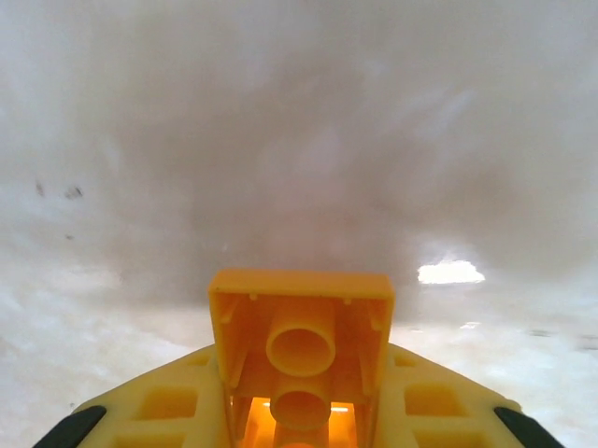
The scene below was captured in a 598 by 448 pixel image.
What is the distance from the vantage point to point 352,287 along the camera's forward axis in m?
0.06

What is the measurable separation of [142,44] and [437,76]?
0.226 ft

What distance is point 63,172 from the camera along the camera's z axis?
0.10 m

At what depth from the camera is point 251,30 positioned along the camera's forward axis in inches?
3.26

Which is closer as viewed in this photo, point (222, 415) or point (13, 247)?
point (222, 415)

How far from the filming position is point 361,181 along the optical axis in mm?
93

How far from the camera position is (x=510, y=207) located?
0.09 meters

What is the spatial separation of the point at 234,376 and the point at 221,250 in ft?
0.13

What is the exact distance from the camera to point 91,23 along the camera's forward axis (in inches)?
3.35

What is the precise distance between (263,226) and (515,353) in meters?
0.08

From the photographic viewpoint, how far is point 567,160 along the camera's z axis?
3.41 inches

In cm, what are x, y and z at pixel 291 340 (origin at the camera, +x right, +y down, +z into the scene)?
(-0.1, 2.1, 7.0)

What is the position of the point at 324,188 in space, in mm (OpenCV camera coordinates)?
(7, -10, 94)

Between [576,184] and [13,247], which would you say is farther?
[13,247]

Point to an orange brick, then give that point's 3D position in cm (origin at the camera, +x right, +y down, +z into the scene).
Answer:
(299, 346), at (0.0, 2.3, 7.0)

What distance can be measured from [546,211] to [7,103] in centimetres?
14.0

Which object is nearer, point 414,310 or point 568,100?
point 568,100

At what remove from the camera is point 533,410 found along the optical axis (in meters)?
0.11
